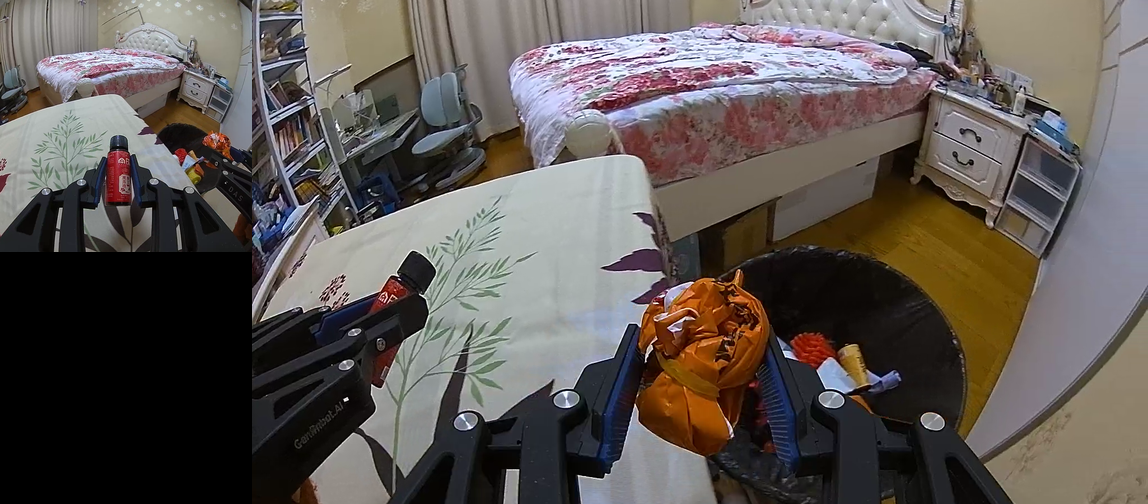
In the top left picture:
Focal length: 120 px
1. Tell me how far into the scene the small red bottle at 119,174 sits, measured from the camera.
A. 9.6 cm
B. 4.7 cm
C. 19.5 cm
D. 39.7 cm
A. 9.6 cm
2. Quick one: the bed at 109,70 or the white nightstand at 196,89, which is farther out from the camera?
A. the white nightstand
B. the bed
A. the white nightstand
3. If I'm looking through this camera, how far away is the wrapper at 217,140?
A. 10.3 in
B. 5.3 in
B. 5.3 in
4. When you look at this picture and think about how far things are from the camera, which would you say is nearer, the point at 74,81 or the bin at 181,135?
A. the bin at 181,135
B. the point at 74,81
A. the bin at 181,135
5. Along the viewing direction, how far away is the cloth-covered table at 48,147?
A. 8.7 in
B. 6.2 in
A. 8.7 in
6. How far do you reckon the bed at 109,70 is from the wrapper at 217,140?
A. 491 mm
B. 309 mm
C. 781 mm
C. 781 mm
